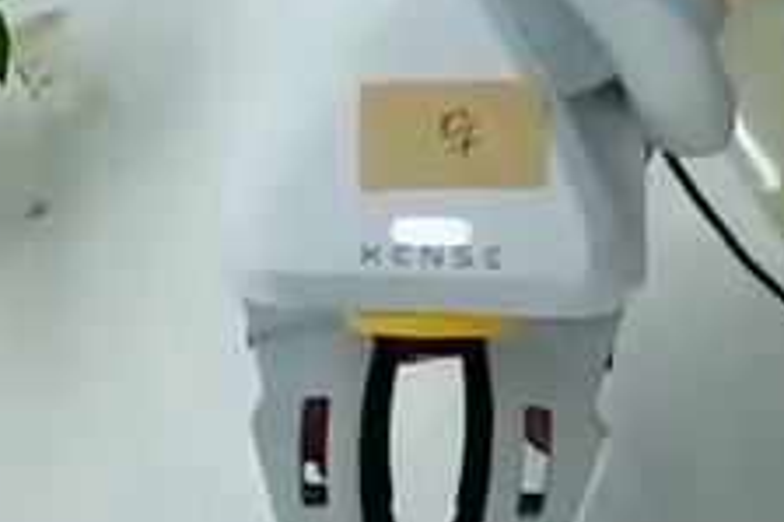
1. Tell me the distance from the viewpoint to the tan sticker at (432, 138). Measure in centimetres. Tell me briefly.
The camera sees the tan sticker at (432, 138) at a depth of 9.9cm.
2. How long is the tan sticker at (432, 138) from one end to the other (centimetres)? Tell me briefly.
The length of the tan sticker at (432, 138) is about 2.5cm.
